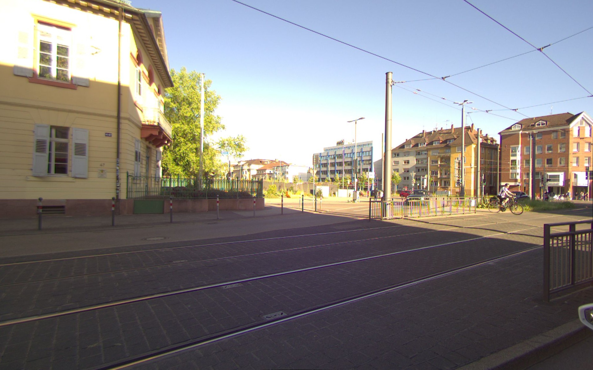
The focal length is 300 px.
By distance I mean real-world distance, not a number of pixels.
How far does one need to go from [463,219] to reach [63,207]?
17.1m

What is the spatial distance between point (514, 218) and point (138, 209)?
17.5 meters

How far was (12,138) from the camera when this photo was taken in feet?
39.0

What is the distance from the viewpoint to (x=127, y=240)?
7774 millimetres

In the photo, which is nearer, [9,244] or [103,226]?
[9,244]

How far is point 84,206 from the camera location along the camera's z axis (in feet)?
43.1

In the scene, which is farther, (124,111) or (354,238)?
(124,111)

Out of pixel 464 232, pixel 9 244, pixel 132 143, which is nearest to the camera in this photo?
pixel 9 244

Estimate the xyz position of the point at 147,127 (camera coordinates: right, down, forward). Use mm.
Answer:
(-8139, -3099, 16349)

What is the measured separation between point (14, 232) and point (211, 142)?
51.4 m

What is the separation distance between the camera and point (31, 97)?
478 inches

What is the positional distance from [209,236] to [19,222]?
7.73m

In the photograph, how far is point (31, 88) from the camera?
39.8ft

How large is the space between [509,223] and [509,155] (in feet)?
273

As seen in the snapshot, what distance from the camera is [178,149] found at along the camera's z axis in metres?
51.3

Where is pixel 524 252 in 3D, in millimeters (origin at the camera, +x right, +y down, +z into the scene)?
(4973, 1381, 6693)

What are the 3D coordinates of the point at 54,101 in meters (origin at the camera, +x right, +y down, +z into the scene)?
(-10.02, -3.40, 12.49)

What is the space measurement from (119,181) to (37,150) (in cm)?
308

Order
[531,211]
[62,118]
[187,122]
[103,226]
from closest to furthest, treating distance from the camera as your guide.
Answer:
[103,226]
[62,118]
[531,211]
[187,122]

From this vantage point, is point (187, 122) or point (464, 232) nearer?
point (464, 232)

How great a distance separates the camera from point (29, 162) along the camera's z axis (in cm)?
1219

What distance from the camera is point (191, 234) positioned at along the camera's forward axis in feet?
29.0

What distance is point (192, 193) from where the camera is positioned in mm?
16134
